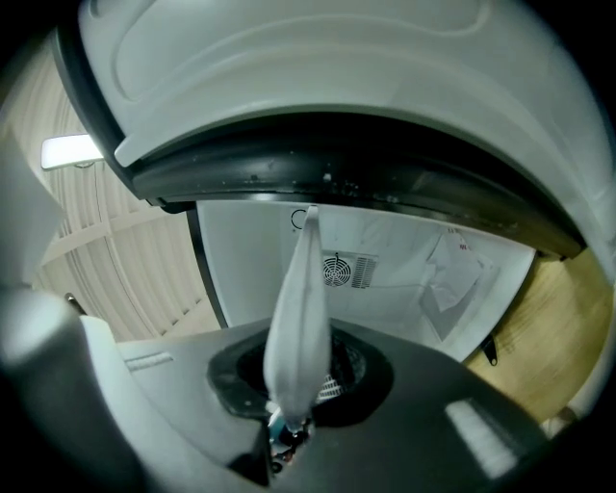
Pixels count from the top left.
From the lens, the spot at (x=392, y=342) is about 6.1 cm away.
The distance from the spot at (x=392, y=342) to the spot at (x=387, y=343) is 0.3 cm.
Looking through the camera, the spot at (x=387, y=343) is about 6.1 cm away.
